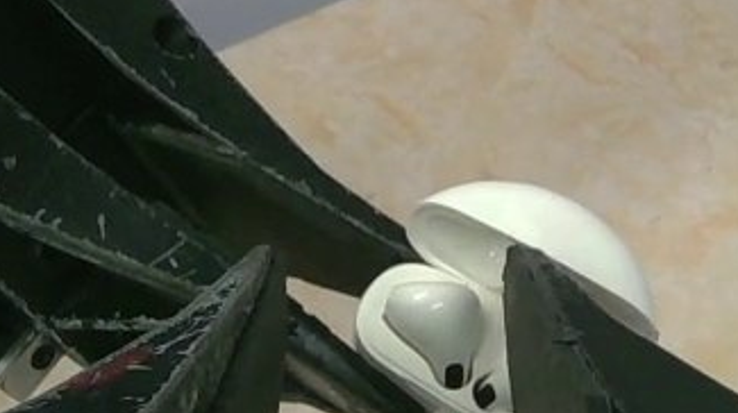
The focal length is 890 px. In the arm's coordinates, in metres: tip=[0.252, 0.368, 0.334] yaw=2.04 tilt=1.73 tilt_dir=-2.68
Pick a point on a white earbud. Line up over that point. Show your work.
White earbud: pixel (437, 318)
Going straight down, the gripper lands at: (403, 291)
Offset right in the image ≈ 0.005 m
Offset up in the image ≈ -0.005 m
Image right, in the arm's axes = (cos(yaw), sin(yaw)) = (cos(2.04), sin(2.04)) = (-0.452, 0.892)
Image up, in the arm's axes = (-sin(yaw), cos(yaw)) = (-0.892, -0.452)
Move = offset right * image right + offset up * image up = 0.005 * (-0.452, 0.892) + (-0.005) * (-0.892, -0.452) = (0.002, 0.007) m
New position = tip + move = (0.252, 0.368) + (0.002, 0.007) = (0.254, 0.375) m
Length of the move = sqrt(0.002^2 + 0.007^2) = 0.007 m
Already lined up (within 0.02 m)? 0.007 < 0.02, so yes
